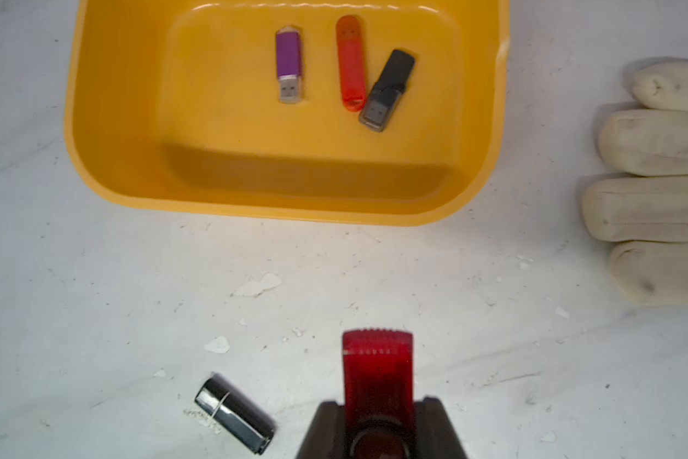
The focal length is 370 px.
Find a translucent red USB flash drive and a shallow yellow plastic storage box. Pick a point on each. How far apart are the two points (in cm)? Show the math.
Translucent red USB flash drive: pixel (348, 27), depth: about 26.2 cm
Shallow yellow plastic storage box: pixel (184, 136), depth: about 27.4 cm
Difference across the image: about 14.2 cm
Depth difference = 27.4 - 26.2 = 1.2 cm
Total distance = sqrt(difference across the image^2 + depth difference^2) = sqrt(14.2^2 + 1.2^2) = 14.3 cm
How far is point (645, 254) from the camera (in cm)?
22.3
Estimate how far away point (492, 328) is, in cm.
24.3
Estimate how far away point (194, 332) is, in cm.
26.2
